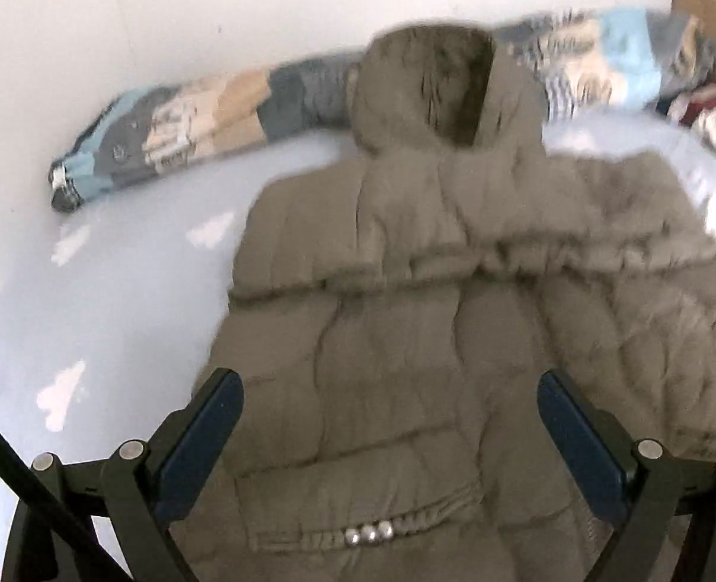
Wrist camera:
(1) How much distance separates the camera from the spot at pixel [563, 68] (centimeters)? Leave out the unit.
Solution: 51.8
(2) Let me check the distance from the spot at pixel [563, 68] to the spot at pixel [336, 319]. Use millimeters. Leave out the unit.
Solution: 648
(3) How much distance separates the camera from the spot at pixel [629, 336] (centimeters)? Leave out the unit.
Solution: 20.2
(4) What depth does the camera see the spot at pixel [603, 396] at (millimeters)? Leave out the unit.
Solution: 181
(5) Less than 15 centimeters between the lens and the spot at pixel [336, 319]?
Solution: no
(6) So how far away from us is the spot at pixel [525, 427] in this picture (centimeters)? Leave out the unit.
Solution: 18.5
